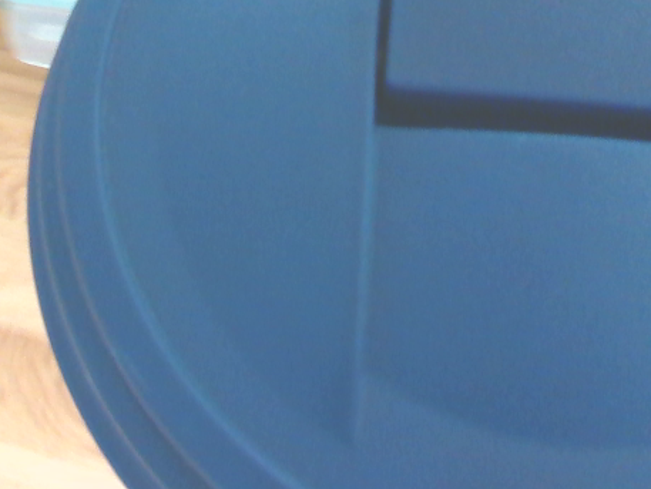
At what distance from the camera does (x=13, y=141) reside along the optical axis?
408 mm

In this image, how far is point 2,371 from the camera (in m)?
0.38

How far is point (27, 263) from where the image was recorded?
1.301 ft

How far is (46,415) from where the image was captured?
382 mm

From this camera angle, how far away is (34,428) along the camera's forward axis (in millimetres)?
380

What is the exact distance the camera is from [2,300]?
39.1 centimetres

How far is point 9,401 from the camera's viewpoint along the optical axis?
382 millimetres
